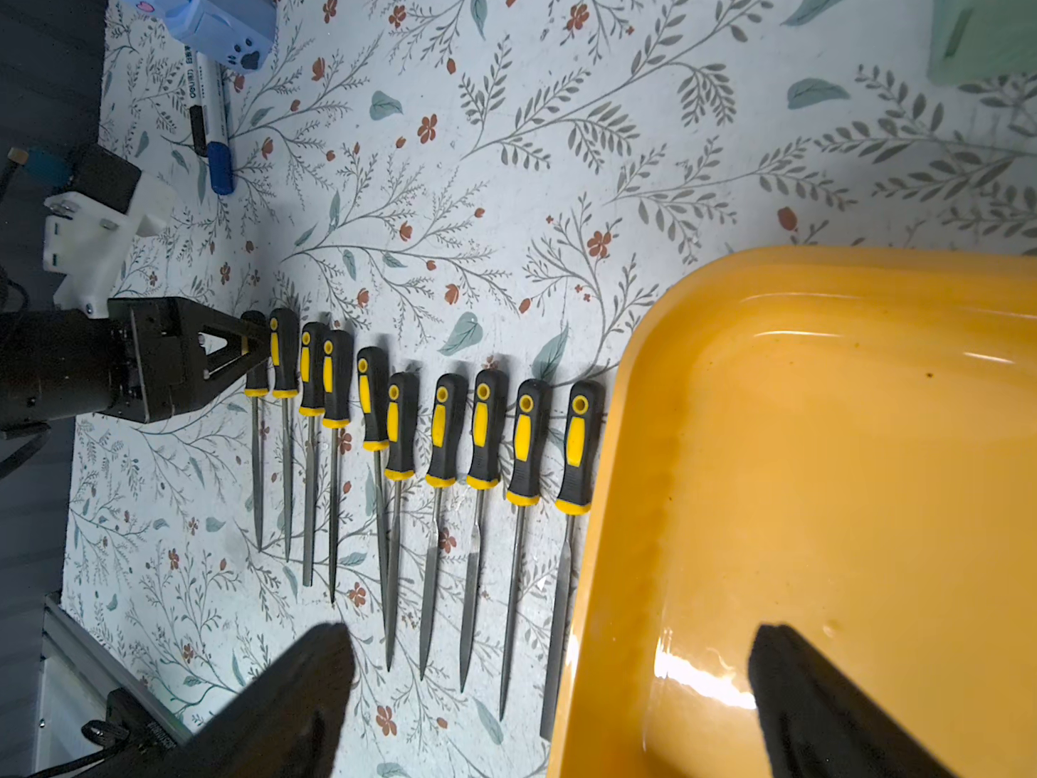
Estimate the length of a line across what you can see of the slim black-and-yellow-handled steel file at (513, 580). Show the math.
Actual size ~ 17.7 cm
Edge pixels: (499, 716), (535, 379)
Size in pixels = sqrt((535 - 499)**2 + (716 - 379)**2) = 339 px
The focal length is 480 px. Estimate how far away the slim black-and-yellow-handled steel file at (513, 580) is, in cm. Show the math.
Distance = focal length * actual size / size in pixels = 480 * 17.7 / 339 = 25.1 cm
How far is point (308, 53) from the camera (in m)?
0.366
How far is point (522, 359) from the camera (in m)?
0.265
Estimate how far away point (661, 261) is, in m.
0.229
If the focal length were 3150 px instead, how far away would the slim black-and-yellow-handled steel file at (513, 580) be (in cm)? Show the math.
Distance = focal length * actual size / size in pixels = 3150 * 17.7 / 339 = 164.5 cm
